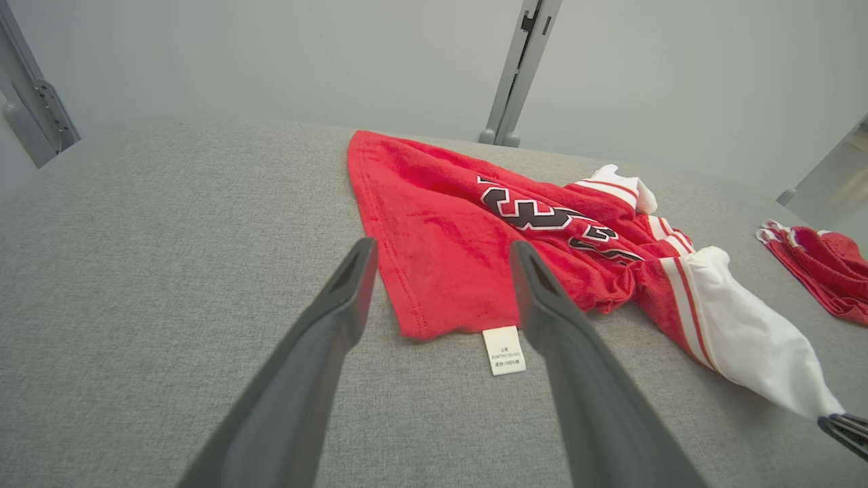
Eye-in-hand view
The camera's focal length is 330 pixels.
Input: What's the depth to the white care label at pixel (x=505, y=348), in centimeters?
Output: 23.1 centimeters
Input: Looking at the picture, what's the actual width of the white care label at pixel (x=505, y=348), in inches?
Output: 1.0 inches
